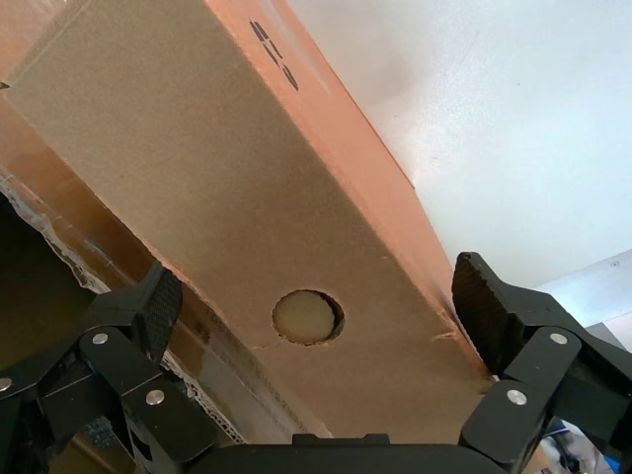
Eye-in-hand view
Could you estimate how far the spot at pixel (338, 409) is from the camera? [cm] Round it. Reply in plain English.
From the viewpoint of this photo, the spot at pixel (338, 409) is 14 centimetres away.
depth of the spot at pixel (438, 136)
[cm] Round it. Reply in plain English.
In camera coordinates, the spot at pixel (438, 136) has a depth of 32 centimetres.
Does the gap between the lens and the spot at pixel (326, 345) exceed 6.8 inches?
No.
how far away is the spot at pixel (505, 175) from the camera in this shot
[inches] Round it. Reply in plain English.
From the viewpoint of this photo, the spot at pixel (505, 175) is 13 inches away.
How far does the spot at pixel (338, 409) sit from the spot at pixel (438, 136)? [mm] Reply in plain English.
The estimated distance from the spot at pixel (338, 409) to the spot at pixel (438, 136) is 233 millimetres.
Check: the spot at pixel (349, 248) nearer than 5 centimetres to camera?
No.
